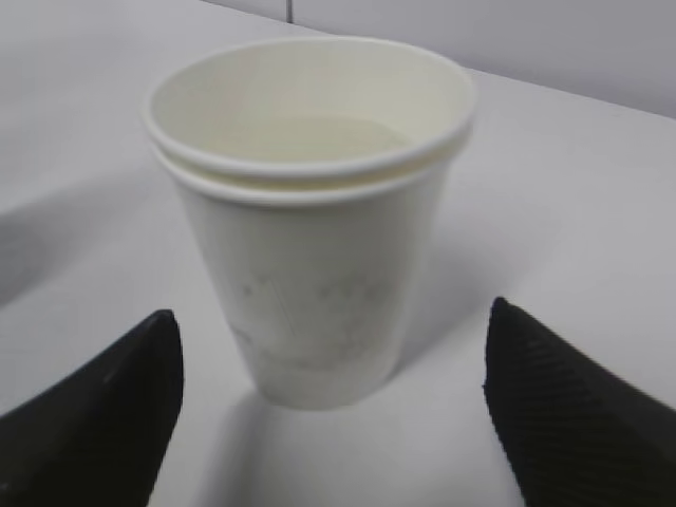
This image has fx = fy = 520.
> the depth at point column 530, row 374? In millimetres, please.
Roughly 98 mm from the viewpoint.
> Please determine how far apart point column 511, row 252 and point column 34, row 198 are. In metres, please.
Just about 0.216 m.
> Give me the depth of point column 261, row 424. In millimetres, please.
Estimated at 147 mm.
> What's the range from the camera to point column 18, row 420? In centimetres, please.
Its depth is about 7.5 cm.
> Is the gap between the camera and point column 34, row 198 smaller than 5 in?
No
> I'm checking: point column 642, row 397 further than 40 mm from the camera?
Yes
